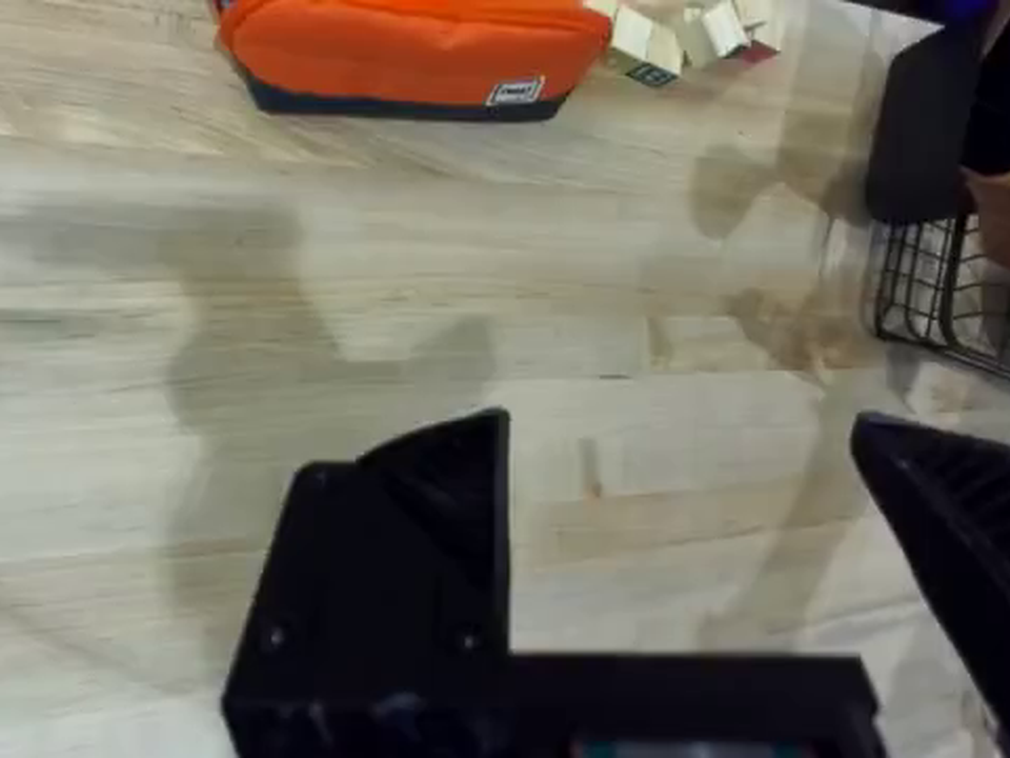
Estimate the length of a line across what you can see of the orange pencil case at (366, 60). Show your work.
True span ≈ 21.4 cm
Edge pixels: (236, 60), (594, 60)
Span in the image = 594 - 236 = 358 px
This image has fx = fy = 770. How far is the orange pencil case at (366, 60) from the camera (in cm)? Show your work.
Depth = focal length * true span / span in the image = 770 * 21.4 / 358 = 46.0 cm
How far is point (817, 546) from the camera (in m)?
0.677
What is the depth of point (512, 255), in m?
0.539
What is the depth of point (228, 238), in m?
0.460
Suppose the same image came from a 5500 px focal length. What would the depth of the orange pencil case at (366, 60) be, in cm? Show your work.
Depth = focal length * true span / span in the image = 5500 * 21.4 / 358 = 328.8 cm
